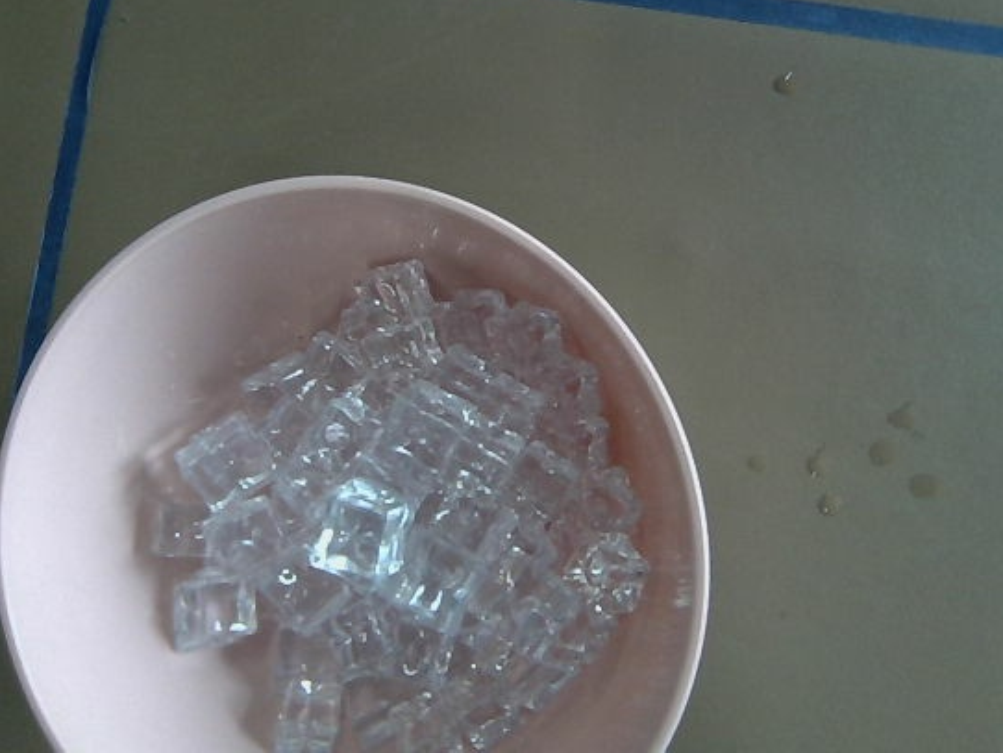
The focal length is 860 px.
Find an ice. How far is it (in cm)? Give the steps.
Location: (215, 613)
Edges: (173, 613), (254, 604)
Size in pixels = √((254 − 173)² + (613 − 604)²) = 81 px
Actual size ≈ 2.8 cm
Distance = focal length × actual size ÷ size in pixels = 860 × 2.8 ÷ 81 = 29.7 cm
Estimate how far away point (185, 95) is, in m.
0.342
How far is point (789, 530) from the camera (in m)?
0.304
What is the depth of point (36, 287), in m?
0.351
